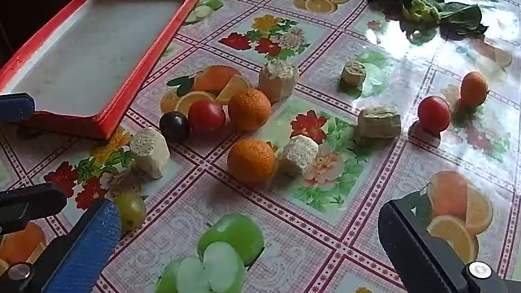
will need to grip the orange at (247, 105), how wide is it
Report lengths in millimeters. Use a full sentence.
The span of the orange at (247, 105) from edge to edge is 35 mm.
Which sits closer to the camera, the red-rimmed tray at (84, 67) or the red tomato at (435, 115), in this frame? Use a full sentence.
Between the red-rimmed tray at (84, 67) and the red tomato at (435, 115), the lens is nearest to the red tomato.
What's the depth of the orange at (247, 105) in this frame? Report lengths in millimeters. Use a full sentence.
From the lens, the orange at (247, 105) is about 267 mm away.
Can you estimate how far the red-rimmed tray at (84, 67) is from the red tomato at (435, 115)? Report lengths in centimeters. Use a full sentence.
The red-rimmed tray at (84, 67) lies at a distance from the red tomato at (435, 115) of about 38.6 cm.
